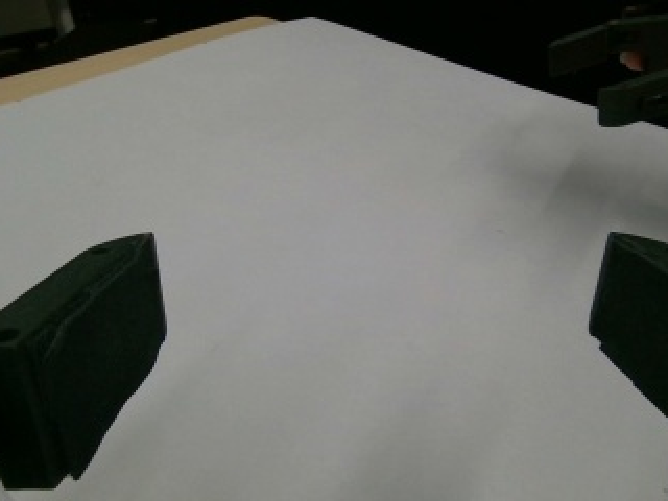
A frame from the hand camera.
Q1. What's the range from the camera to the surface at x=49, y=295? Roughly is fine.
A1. 7cm

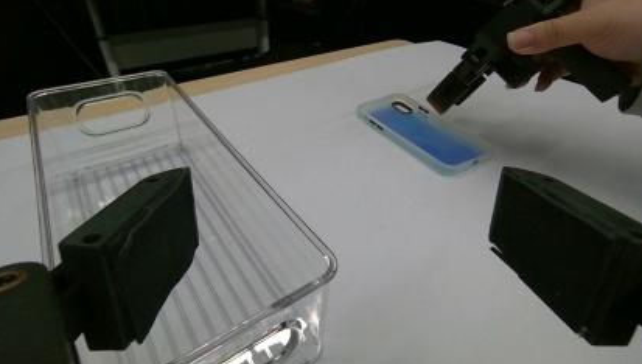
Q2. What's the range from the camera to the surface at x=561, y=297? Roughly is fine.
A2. 7cm

